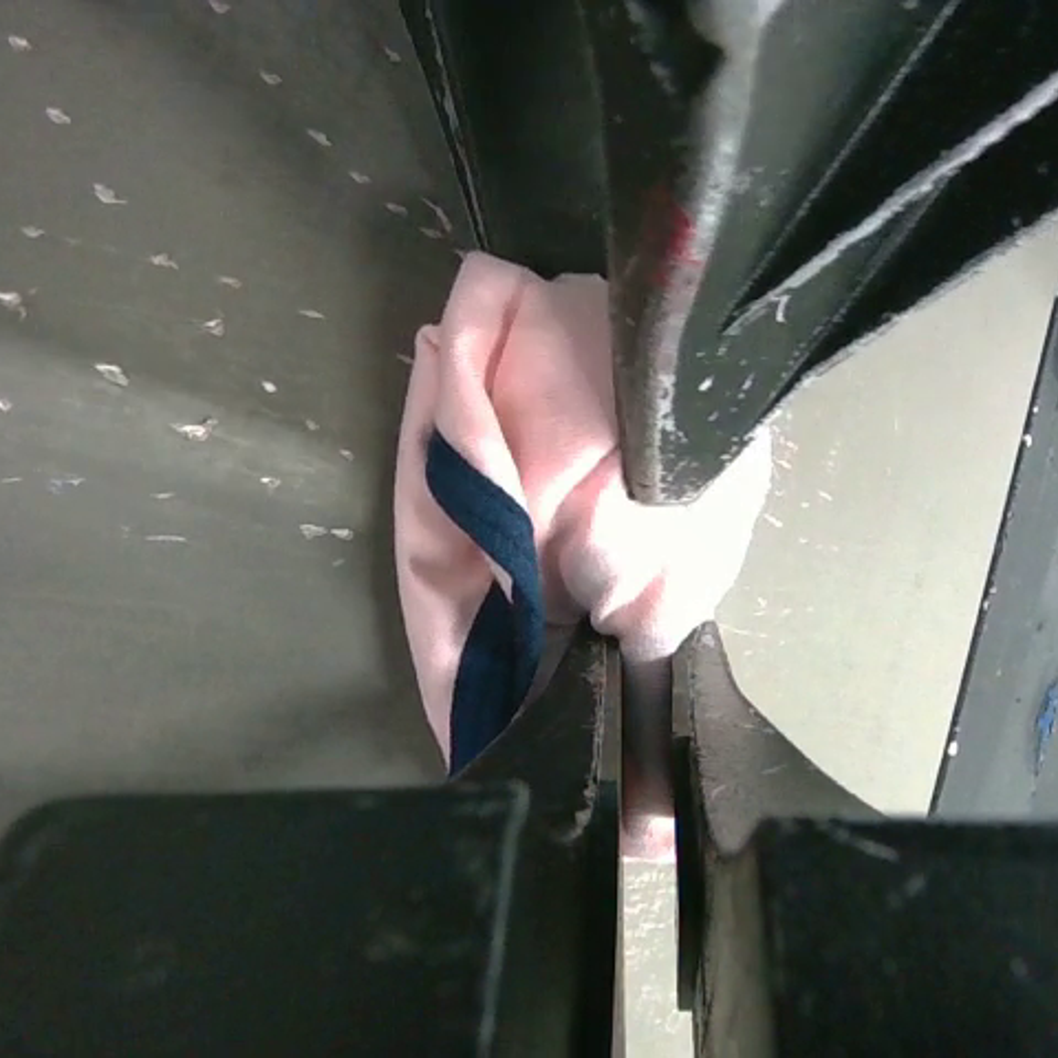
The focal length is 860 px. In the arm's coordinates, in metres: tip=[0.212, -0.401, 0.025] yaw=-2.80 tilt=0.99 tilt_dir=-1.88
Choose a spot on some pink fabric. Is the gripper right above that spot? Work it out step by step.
Pink fabric: at (510, 380)
Going straight down, the gripper lands at: (600, 626)
Error right in the picture ≈ -0.031 m
Error up in the picture ≈ 0.044 m
Picture right, in the arm's axes = (cos(yaw), sin(yaw)) = (cos(-2.80), sin(-2.80)) = (-0.942, -0.335)
Picture up, in the arm's axes = (-sin(yaw), cos(yaw)) = (0.335, -0.942)
Move = error right × picture right + error up × picture up = -0.031 × (-0.942, -0.335) + 0.044 × (0.335, -0.942) = (0.044, -0.031) m
Goal = tip + move = (0.212, -0.401) + (0.044, -0.031) = (0.256, -0.432) m
Length of the move = √(0.044² + (-0.031)²) = 0.054 m
Lined up (within 0.02 m)? 0.054 ≥ 0.02, so no
